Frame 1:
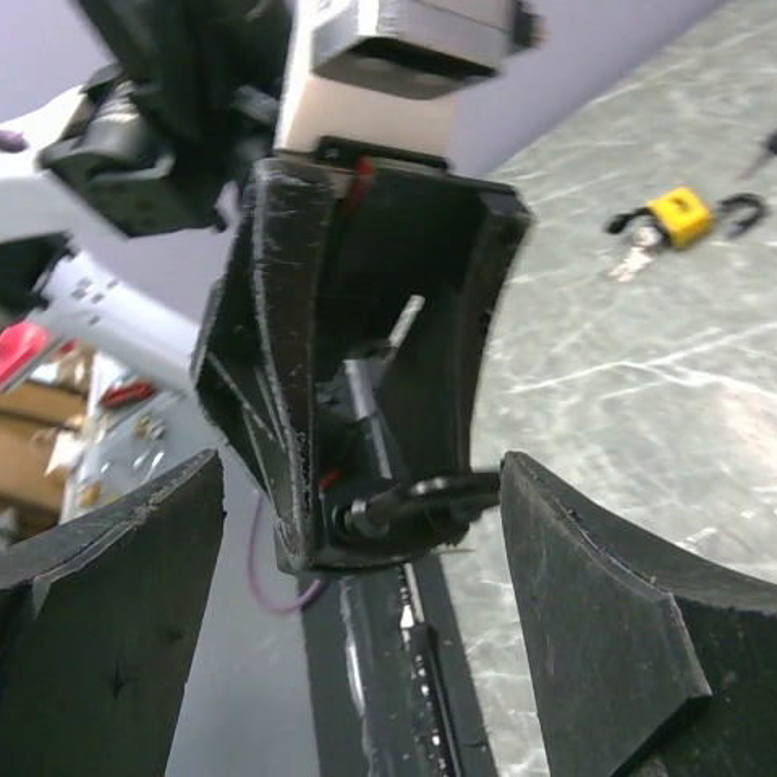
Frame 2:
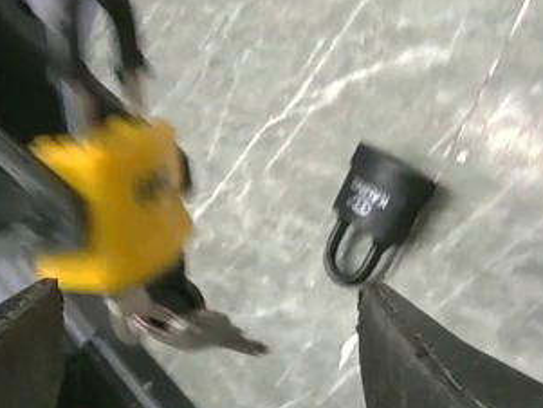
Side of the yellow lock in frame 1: right.
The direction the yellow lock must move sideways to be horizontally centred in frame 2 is right.
